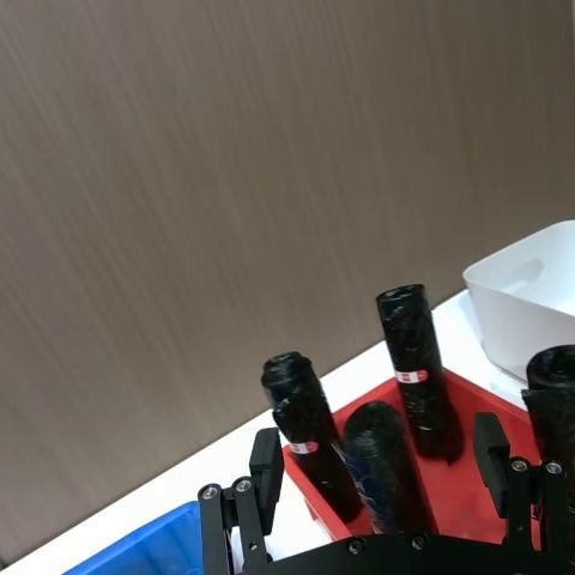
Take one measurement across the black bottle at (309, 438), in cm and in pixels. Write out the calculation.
Actual span ≈ 3.8 cm
Edge pixels: (290, 446), (335, 430)
Apparent span = √((335 - 290)² + (446 - 430)²) = 48 px
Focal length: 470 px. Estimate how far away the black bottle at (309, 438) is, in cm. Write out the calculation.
Distance from the camera = focal length × actual span / apparent span = 470 × 3.8 / 48 = 37.2 cm
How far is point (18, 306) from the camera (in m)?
0.437
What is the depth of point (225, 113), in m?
0.509
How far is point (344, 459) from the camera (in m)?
0.261
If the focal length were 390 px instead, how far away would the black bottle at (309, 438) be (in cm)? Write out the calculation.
Distance from the camera = focal length × actual span / apparent span = 390 × 3.8 / 48 = 30.9 cm
